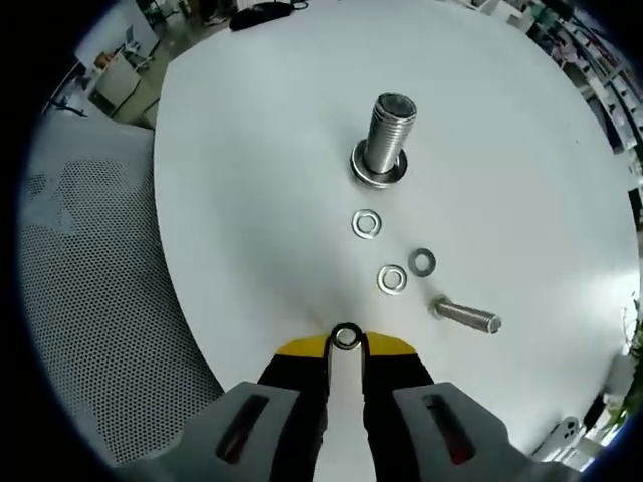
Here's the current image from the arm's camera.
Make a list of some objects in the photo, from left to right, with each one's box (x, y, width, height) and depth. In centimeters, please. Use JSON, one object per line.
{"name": "silver metal washer", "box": [352, 209, 30, 30], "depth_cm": 14.0}
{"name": "silver metal bolt", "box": [364, 93, 53, 81], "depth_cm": 7.7}
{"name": "silver metal washer", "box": [377, 265, 30, 30], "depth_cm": 13.4}
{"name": "silver metal bolt", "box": [430, 295, 72, 39], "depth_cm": 12.0}

